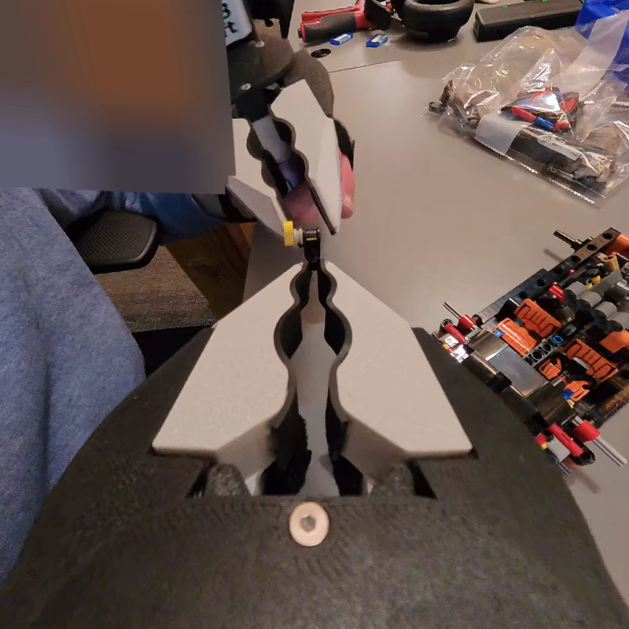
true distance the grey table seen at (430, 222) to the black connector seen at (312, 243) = 19.0 centimeters
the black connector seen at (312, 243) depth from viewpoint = 14.7 centimeters
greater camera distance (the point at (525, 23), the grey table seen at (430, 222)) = The point at (525, 23)
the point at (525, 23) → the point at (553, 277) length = 44.3 centimeters
